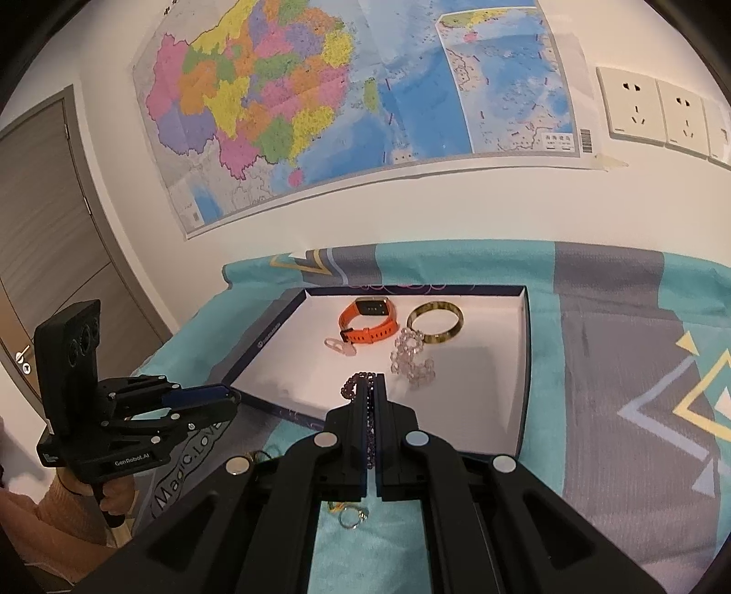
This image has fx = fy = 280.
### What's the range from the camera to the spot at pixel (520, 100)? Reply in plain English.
It's roughly 0.207 m from the lens.

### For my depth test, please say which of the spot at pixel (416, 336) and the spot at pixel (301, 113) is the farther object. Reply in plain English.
I'd go with the spot at pixel (301, 113).

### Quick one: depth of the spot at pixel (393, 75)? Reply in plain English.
Close to 0.248 m.

